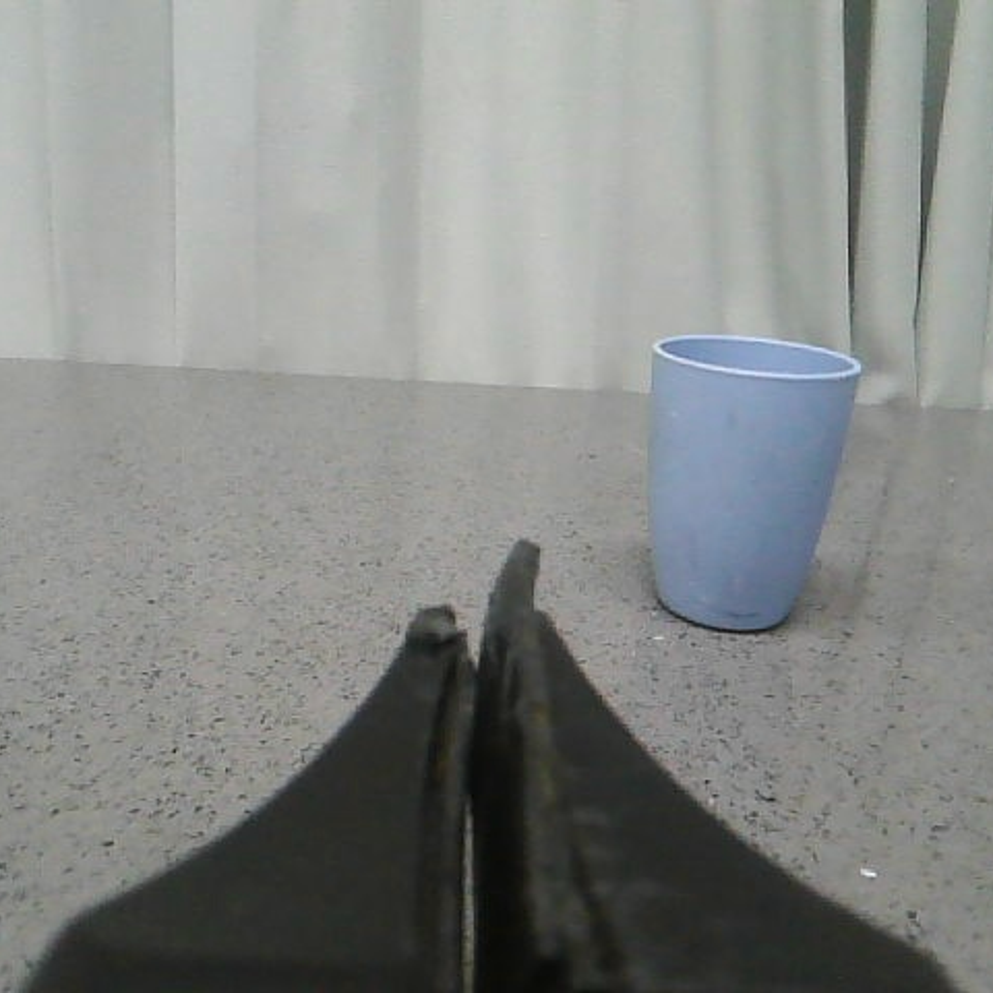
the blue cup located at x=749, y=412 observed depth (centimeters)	36.3
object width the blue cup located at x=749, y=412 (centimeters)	6.7
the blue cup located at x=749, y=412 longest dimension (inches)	4.8
